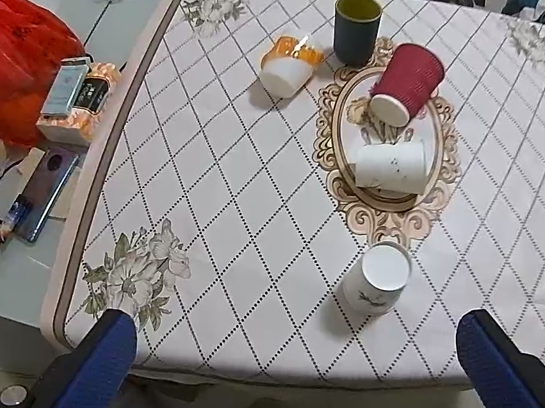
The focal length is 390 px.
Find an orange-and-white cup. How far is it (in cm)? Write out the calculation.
Position in the image: (290, 64)
Edge pixels: (266, 92), (308, 40)
Size in the image = sqrt((308 - 266)**2 + (92 - 40)**2) = 67 px
True size ~ 10.1 cm
Distance = focal length * true size / size in the image = 390 * 10.1 / 67 = 58.8 cm
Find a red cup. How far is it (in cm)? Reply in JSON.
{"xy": [405, 83], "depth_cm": 52.1}
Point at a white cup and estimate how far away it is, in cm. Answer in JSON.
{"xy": [378, 286], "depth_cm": 37.8}
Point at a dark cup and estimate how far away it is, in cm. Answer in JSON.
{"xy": [357, 29], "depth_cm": 54.2}
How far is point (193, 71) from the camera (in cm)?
62.8
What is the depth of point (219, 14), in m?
0.694
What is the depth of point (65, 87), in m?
0.536
